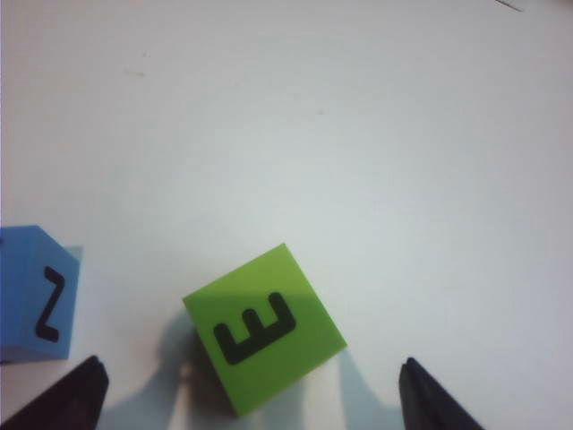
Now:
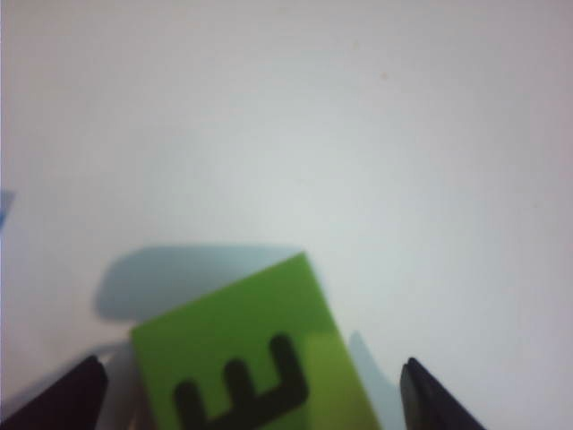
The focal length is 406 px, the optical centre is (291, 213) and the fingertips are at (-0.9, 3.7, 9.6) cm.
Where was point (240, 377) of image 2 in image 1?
[252, 319]
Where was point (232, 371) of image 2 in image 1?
[247, 315]
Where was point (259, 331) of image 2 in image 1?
[262, 291]
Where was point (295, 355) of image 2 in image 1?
[285, 303]
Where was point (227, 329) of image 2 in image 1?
[241, 293]
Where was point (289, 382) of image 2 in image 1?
[283, 319]
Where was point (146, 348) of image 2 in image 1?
[194, 307]
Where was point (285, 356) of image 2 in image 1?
[279, 304]
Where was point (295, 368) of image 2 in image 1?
[286, 310]
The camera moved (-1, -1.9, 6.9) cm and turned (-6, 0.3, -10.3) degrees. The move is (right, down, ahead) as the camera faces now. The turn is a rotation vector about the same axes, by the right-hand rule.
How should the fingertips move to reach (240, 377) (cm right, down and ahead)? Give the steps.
Same point in image 1: (252, 319)
Lens distortion: small
Corrected for the turn = (252, 319) rotated by (6, -0.3, 10.3) degrees = (236, 266)
Parallax in y = 266 - 377 = -111 px
Pixels from centre = 266 - 213 = 53 px
Depth = (focal length * move down - pixels from centre * move ahead) / parallax = (406 * (-1.9) - 53 * 6.9) / (-111) = (-771.4 - 365.7) / (-111) = -1137.1 / (-111) = 10.2 cm
Right of the camera = (x - centre x) * depth / focal length = (240 - 291) * 10.2 / 406 = -1.3 cm
Down from the camera = (y - centre y) * depth / focal length = (377 - 213) * 10.2 / 406 = 4.1 cm
From the fingertips = (right, down, depth) - fingertips = (-1.3, 4.1, 10.2) - (-0.9, 3.7, 9.6) = (-0.4, 0.4, 0.6) cm
If I closed now, would that point be between the fingertips? yes
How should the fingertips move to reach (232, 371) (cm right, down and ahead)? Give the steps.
Same point in image 1: (247, 315)
Lens distortion: small
Corrected for the turn = (247, 315) rotated by (6, -0.3, 10.3) degrees = (232, 262)
Parallax in y = 262 - 371 = -109 px
Pixels from centre = 262 - 213 = 49 px
Depth = (focal length * move down - pixels from centre * move ahead) / parallax = (406 * (-1.9) - 49 * 6.9) / (-109) = (-771.4 - 338.1) / (-109) = -1109.5 / (-109) = 10.2 cm
Right of the camera = (x - centre x) * depth / focal length = (232 - 291) * 10.2 / 406 = -1.5 cm
Down from the camera = (y - centre y) * depth / focal length = (371 - 213) * 10.2 / 406 = 4.0 cm
From the fingertips = (right, down, depth) - fingertips = (-1.5, 4.0, 10.2) - (-0.9, 3.7, 9.6) = (-0.6, 0.3, 0.6) cm
If I closed now, would that point be between the fingertips? yes
